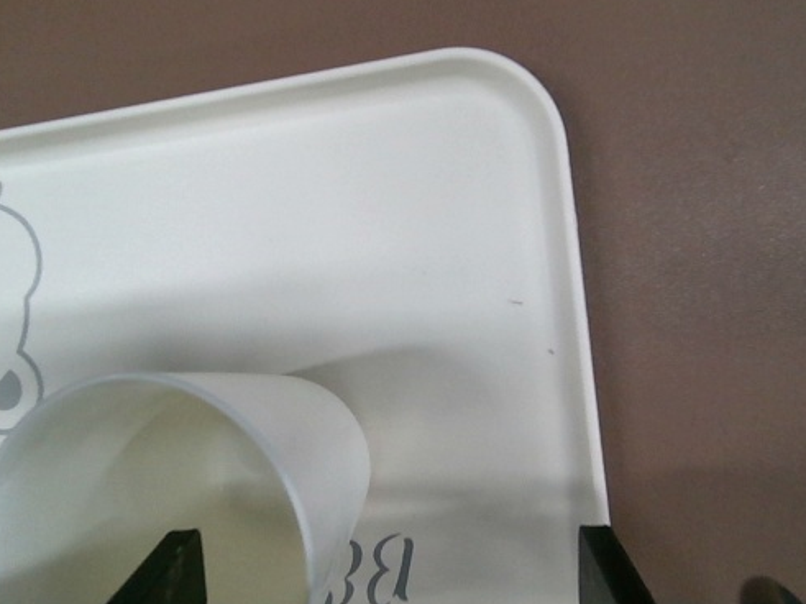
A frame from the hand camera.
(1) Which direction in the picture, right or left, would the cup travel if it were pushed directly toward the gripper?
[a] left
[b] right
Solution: [b]
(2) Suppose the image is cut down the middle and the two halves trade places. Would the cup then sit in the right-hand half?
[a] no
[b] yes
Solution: [b]
